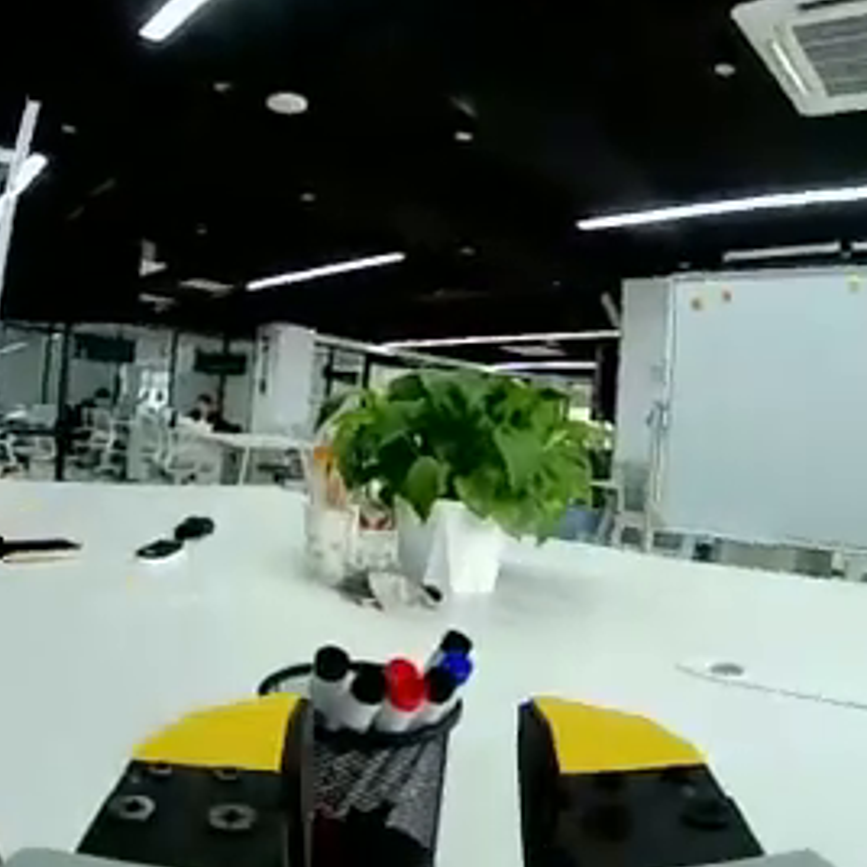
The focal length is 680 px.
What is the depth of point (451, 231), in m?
5.15
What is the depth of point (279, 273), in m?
5.67
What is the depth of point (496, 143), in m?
3.75
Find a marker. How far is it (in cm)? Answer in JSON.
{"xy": [328, 671], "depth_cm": 24.3}
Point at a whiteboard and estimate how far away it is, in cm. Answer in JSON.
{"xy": [816, 383], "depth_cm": 123.3}
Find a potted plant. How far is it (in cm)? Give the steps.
Location: (480, 454)
Edge pixels: (411, 377), (524, 535)
Span in the image = √((524 - 411)² + (535 - 377)²) = 194 px
Actual span ≈ 24.6 cm
Distance from the camera = focal length × actual span / span in the image = 680 × 24.6 / 194 = 86.2 cm
